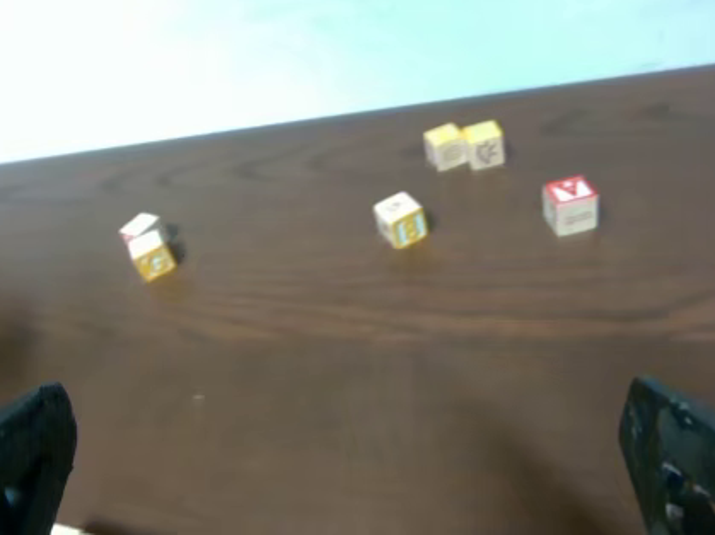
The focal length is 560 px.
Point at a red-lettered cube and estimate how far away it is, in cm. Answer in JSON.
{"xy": [570, 196], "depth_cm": 39.0}
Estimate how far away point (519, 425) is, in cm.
30.3
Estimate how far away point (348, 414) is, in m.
0.338
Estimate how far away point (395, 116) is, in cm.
62.7
